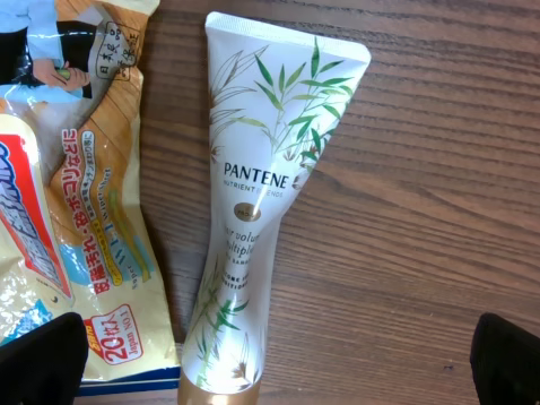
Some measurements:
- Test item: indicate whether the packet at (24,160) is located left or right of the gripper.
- left
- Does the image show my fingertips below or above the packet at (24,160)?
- below
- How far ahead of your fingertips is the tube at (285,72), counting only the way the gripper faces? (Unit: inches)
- 4 inches
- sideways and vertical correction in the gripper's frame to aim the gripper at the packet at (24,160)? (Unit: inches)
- left: 4 inches, up: 1 inch
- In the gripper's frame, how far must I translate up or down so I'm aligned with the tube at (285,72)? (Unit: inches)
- up: 2 inches
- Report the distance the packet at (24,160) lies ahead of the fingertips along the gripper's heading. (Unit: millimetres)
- 67 millimetres
